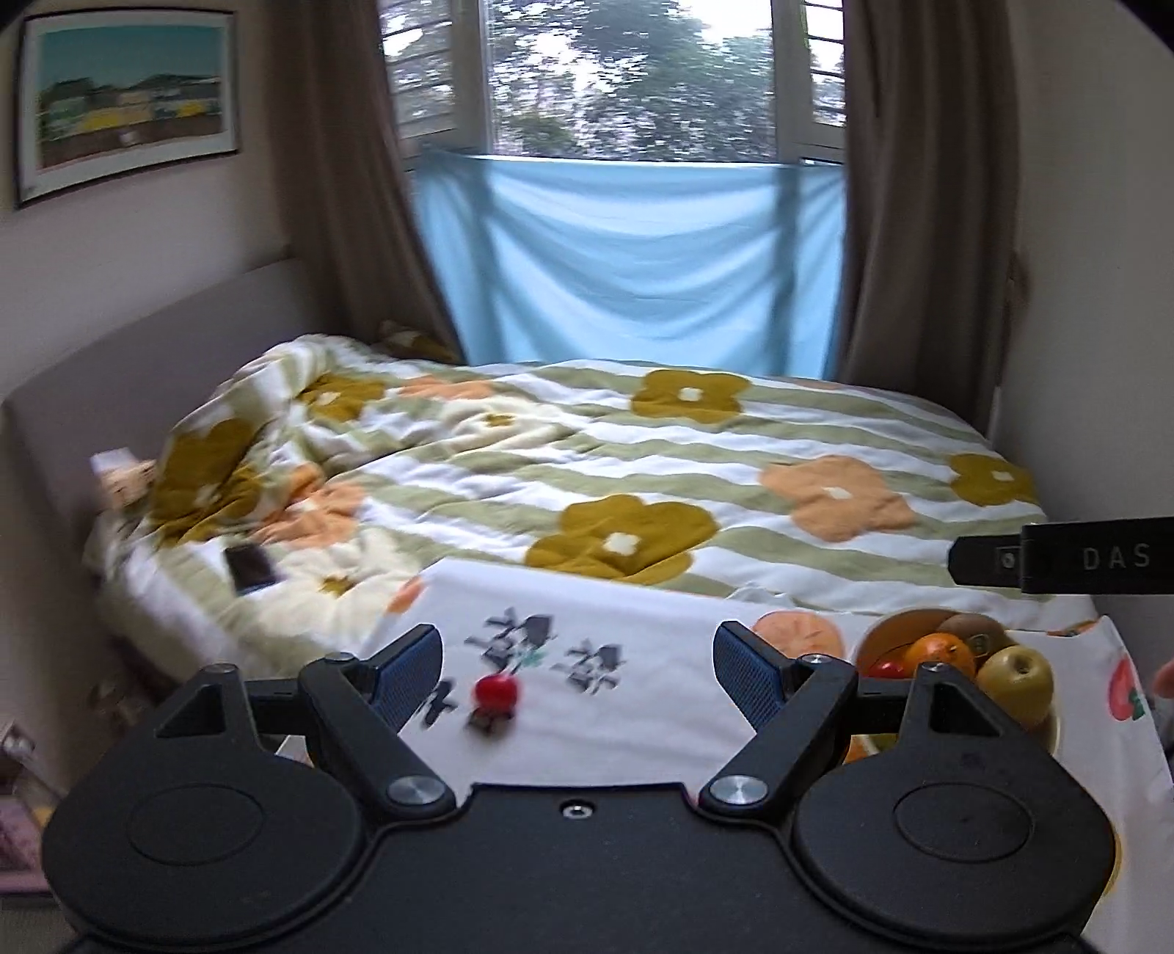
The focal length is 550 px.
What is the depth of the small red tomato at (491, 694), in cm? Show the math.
Real span: about 3.3 cm
Edge pixels: (473, 694), (519, 694)
Span in the image = 519 - 473 = 46 px
Depth = focal length * real span / span in the image = 550 * 3.3 / 46 = 39.5 cm
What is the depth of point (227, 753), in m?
0.061
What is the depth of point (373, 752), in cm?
6.9
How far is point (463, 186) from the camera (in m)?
1.465
